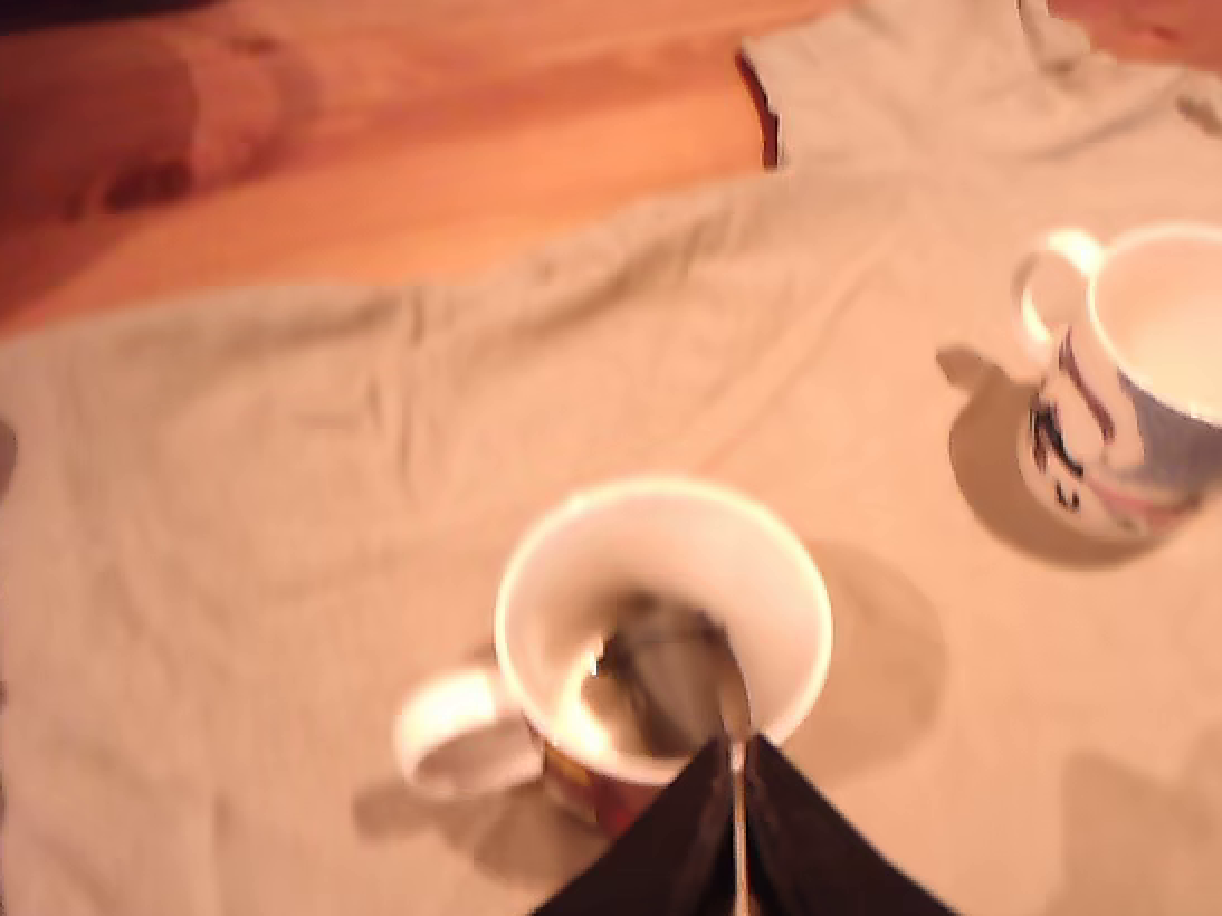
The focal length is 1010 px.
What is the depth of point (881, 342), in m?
0.400
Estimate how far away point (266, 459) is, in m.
0.344
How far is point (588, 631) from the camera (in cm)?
29.5
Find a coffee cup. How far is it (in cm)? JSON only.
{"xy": [1196, 351], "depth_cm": 35.5}
